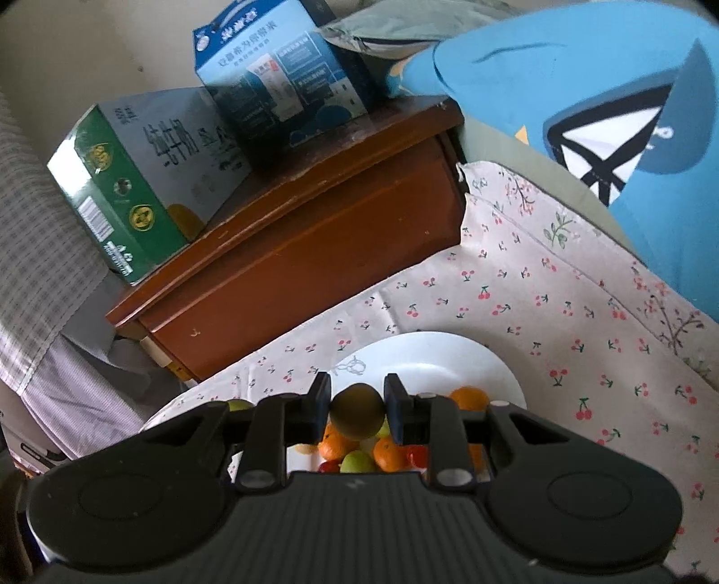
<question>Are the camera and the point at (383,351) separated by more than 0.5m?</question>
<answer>nope</answer>
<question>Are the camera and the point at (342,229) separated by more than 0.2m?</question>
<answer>yep</answer>
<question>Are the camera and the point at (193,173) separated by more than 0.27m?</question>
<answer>yep</answer>
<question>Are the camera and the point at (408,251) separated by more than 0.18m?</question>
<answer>yep</answer>
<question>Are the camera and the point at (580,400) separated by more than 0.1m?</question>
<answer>yep</answer>
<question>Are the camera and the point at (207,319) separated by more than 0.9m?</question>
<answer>nope</answer>
